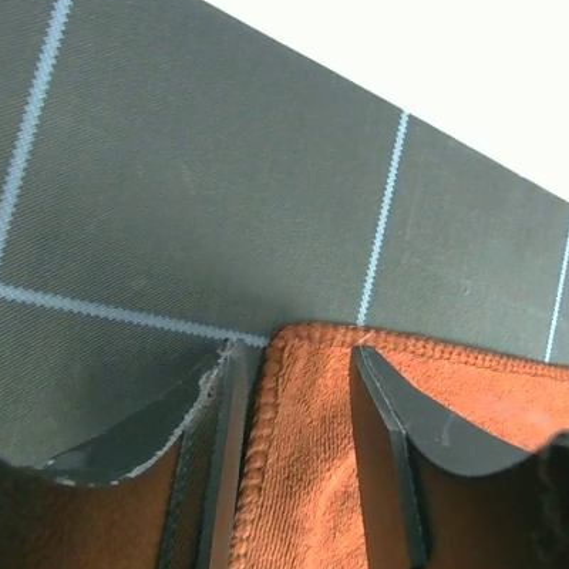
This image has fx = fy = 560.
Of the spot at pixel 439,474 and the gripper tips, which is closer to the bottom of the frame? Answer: the spot at pixel 439,474
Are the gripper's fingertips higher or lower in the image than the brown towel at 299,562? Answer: higher
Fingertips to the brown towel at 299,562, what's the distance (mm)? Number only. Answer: 67
